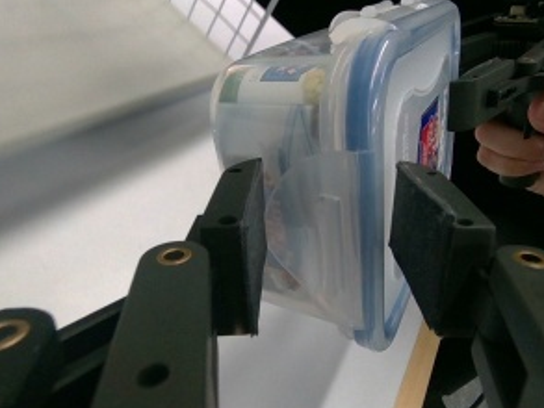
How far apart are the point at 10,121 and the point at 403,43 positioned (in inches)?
8.60

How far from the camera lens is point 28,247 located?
21.2cm

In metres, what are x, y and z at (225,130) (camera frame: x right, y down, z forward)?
(-0.016, -0.026, 0.143)

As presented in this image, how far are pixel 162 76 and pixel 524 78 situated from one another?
0.828ft

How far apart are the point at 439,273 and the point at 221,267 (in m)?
0.045

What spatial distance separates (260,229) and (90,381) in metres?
0.055

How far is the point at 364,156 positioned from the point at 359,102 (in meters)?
0.014

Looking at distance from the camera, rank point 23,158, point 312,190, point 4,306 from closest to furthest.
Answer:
point 312,190 < point 4,306 < point 23,158

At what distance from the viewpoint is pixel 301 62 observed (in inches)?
4.89

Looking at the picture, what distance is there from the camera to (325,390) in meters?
0.242

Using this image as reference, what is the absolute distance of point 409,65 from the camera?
124 millimetres

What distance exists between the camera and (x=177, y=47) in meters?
0.357

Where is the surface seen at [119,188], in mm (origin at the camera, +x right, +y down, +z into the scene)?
(-94, -10, 259)

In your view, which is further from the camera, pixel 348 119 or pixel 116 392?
pixel 348 119

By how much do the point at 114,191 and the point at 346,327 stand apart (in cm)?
17.5

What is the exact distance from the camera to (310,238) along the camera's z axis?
13.1 centimetres

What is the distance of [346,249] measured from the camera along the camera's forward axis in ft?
0.398

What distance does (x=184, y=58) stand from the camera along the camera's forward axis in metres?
0.352

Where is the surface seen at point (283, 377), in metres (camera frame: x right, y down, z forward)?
(0.007, 0.101, 0.234)

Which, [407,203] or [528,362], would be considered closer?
[528,362]

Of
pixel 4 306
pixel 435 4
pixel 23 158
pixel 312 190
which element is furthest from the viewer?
pixel 23 158

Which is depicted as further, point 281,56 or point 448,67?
point 448,67

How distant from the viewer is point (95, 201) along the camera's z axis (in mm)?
246
